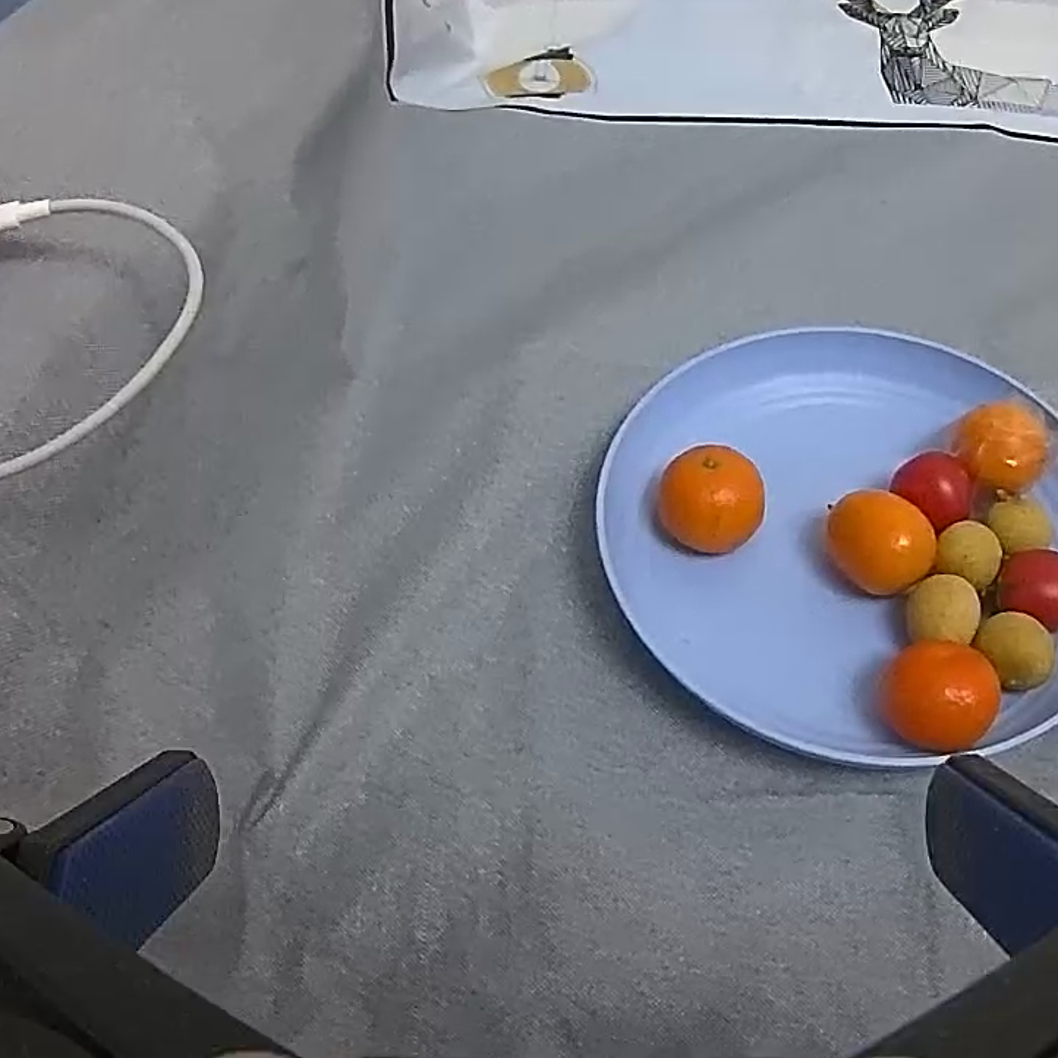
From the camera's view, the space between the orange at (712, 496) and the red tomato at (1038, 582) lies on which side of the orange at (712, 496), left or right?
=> right
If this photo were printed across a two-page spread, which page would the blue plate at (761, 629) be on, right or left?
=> right
